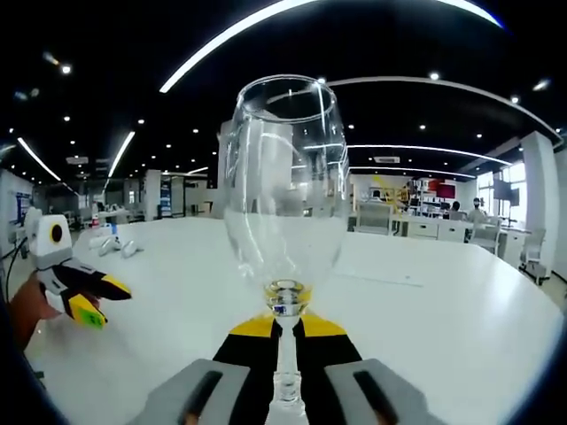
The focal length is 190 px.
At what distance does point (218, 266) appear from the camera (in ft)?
1.473

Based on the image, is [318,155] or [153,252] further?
[153,252]

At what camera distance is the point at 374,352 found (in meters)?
0.164

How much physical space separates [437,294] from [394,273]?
14.1 cm

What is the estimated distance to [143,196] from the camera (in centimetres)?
469.1

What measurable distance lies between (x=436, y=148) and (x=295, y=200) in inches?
209.22

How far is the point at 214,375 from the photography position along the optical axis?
48mm

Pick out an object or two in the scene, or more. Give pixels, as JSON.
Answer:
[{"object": "glass", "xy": [283, 177]}]

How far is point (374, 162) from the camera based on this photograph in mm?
4652

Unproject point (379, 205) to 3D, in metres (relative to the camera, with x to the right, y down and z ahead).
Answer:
(1.039, -0.217, 1.889)

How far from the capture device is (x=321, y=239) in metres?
0.089

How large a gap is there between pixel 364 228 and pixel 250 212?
210.3 cm

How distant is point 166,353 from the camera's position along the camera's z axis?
14.5 centimetres

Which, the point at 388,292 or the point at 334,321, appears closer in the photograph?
the point at 334,321

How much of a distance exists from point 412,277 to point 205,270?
19.74 inches

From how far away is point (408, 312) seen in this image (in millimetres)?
233

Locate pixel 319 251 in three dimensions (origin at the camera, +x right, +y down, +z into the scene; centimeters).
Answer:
(1.6, 1.2, 8.9)

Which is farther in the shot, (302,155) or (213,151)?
(213,151)
